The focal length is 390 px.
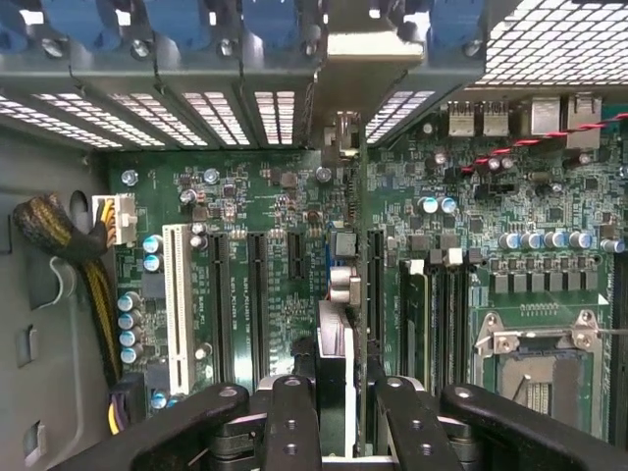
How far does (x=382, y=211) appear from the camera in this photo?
8.14 inches

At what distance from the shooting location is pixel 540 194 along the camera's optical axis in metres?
0.210

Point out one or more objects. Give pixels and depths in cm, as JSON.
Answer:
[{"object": "gpu", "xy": [335, 342], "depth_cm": 12.5}, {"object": "motherboard", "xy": [266, 195], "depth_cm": 20.3}]

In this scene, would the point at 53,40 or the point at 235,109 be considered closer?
the point at 53,40

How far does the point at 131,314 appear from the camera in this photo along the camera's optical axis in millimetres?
196

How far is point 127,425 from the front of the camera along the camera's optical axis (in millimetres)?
172

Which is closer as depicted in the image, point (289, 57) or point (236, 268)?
point (289, 57)

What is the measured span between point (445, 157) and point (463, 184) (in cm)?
1.8

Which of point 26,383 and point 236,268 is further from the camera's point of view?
point 236,268

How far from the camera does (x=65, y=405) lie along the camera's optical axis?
0.166m

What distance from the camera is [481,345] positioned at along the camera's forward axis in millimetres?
214

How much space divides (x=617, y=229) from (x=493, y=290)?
0.081m

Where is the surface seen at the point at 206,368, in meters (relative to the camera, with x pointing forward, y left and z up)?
(0.205, 0.057, -0.068)

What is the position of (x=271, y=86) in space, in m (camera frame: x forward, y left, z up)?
(0.105, 0.011, 0.042)

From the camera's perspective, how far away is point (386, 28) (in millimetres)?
91

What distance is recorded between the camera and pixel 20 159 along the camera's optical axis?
0.141m

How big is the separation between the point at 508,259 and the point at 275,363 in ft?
0.460

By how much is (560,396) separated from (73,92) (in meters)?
0.269
